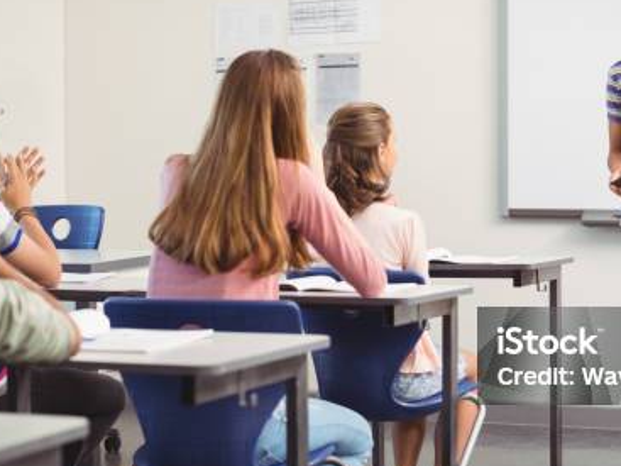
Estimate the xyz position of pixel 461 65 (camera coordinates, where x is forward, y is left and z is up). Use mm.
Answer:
(5501, -624, 695)

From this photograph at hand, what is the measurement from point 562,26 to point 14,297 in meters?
3.97

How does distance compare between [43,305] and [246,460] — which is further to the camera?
[246,460]

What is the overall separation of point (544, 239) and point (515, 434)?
802mm

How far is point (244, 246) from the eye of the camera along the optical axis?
260cm

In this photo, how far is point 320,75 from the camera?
572 cm

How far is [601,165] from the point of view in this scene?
17.3 ft

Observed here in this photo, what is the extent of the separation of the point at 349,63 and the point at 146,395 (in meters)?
3.34

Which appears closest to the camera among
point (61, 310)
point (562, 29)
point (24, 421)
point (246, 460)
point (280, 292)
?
point (24, 421)

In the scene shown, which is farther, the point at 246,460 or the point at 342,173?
the point at 342,173

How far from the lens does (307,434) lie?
221 cm

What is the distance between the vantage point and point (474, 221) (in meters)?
5.52

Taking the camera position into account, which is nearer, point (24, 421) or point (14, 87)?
point (24, 421)

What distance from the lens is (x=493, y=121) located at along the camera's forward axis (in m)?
5.47

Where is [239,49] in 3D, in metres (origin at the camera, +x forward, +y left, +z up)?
(5.86, 0.31, 0.80)

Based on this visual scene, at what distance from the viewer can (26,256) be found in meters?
3.12

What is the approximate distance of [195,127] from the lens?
5989mm

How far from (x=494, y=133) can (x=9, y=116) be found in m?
2.09

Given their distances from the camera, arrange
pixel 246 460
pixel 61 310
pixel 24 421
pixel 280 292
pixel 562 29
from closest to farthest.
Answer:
pixel 24 421 → pixel 61 310 → pixel 246 460 → pixel 280 292 → pixel 562 29

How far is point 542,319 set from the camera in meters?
5.50

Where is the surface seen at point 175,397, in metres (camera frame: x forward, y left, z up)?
(2.49, 0.25, -0.30)

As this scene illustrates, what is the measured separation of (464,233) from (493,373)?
621mm

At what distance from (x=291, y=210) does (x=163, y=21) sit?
3460 mm
